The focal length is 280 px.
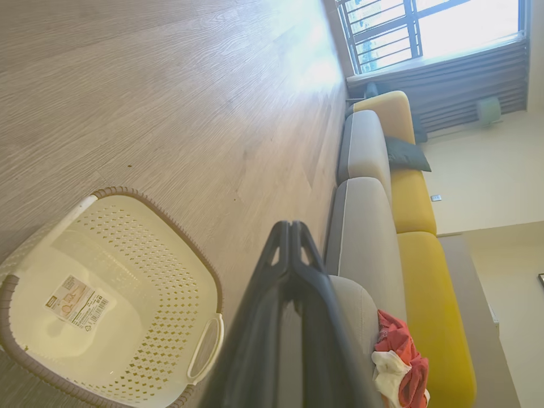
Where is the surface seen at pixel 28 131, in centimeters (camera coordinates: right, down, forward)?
(-37.2, -11.2, 43.8)

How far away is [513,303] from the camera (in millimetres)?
2085

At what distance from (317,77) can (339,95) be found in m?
0.854

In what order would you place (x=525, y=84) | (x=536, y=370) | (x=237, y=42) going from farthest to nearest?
(x=525, y=84) → (x=536, y=370) → (x=237, y=42)

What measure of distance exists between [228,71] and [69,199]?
0.708m

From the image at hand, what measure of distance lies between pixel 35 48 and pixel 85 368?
518mm

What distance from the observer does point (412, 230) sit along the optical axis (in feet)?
7.078

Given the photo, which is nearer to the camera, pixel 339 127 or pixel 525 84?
pixel 339 127

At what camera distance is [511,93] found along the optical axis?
322.1cm

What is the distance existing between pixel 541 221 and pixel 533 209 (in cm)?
14.3

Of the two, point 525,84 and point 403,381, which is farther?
point 525,84

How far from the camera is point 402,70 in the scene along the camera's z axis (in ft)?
11.137

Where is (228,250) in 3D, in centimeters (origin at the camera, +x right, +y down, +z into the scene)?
(-12.5, 13.4, 81.4)

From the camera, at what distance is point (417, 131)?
3.493 meters

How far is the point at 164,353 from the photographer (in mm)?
489

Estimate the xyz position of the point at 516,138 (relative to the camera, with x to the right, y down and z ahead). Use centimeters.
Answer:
(293.6, -78.7, 297.8)

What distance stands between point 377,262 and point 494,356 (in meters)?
1.282

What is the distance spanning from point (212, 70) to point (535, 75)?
4361 millimetres

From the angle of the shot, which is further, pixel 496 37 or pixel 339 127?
pixel 496 37

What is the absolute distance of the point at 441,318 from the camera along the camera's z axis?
1.616 m

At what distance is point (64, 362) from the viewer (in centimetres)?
41.9

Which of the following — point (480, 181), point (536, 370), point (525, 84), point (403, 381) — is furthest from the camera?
point (525, 84)

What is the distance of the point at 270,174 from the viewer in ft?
3.731
